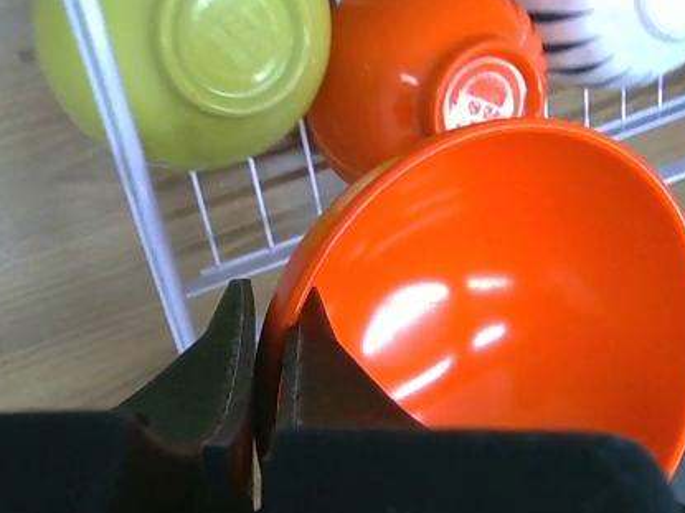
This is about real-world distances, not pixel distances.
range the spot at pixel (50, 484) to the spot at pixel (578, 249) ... 16 cm.
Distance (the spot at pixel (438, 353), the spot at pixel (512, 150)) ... 6 cm.
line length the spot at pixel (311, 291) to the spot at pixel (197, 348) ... 4 cm.
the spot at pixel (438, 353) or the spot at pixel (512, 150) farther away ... The spot at pixel (438, 353).
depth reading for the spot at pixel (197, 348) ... 10 cm.
